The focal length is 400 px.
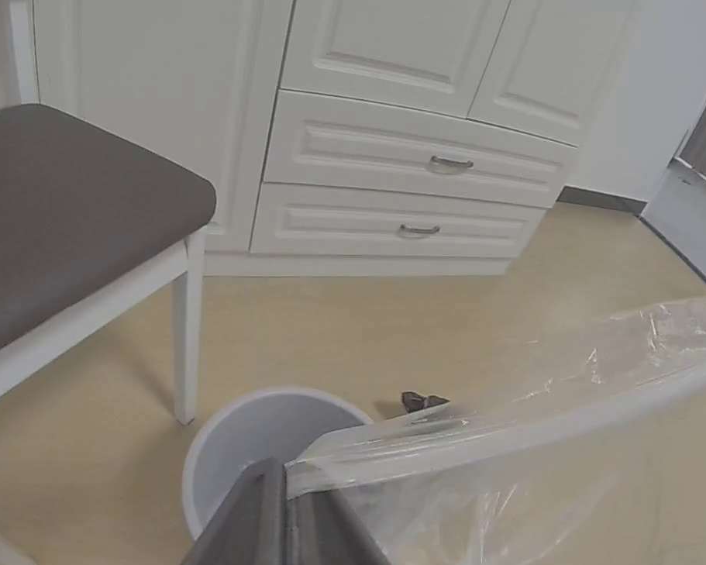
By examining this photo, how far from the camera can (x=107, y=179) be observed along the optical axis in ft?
1.037

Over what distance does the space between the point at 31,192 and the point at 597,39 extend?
3.494 ft

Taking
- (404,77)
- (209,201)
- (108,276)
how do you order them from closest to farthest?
(108,276), (209,201), (404,77)

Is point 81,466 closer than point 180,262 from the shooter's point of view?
No

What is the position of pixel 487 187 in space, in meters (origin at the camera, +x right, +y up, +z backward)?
(0.324, 0.222, -0.942)

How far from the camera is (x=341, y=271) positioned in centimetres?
99.4

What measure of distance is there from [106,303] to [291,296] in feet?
2.025

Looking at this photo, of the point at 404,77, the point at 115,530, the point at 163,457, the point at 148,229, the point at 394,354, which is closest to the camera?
the point at 148,229

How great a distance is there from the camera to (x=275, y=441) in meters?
0.497

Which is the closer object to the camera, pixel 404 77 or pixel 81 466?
pixel 81 466

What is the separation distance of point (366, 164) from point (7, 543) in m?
0.836

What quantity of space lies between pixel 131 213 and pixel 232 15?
41.9 cm

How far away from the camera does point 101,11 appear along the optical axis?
0.439 meters

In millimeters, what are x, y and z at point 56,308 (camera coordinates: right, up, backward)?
(-195, -20, -222)

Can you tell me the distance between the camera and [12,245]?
222mm

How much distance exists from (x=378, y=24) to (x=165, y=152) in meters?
0.431

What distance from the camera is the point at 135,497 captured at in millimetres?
492

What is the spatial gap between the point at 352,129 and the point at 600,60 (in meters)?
0.622

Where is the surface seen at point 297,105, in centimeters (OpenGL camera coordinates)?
(-9.1, 30.7, -65.6)

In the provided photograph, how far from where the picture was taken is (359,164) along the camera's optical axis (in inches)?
30.88

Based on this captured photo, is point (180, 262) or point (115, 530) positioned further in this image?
point (115, 530)

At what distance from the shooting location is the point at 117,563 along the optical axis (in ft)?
1.372

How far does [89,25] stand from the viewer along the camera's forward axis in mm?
445
